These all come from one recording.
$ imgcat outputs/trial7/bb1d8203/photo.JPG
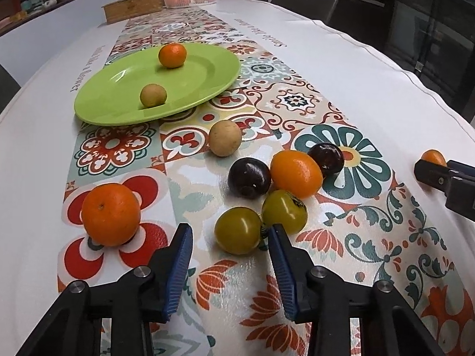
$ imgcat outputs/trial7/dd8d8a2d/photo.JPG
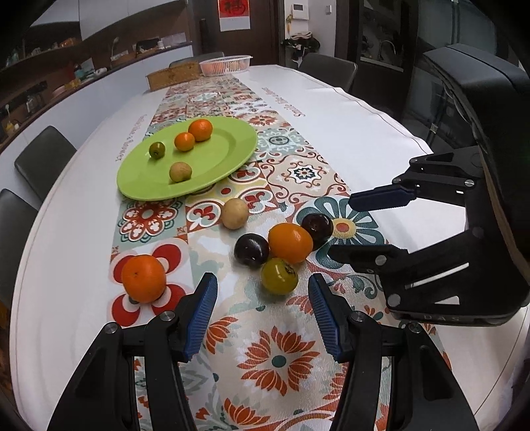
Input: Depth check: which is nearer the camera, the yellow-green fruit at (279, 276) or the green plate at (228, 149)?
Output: yellow-green fruit
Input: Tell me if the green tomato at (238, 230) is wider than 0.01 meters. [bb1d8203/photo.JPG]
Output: yes
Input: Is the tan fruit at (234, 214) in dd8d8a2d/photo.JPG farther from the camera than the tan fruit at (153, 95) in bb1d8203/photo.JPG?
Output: no
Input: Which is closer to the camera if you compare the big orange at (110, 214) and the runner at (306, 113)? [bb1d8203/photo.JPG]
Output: big orange
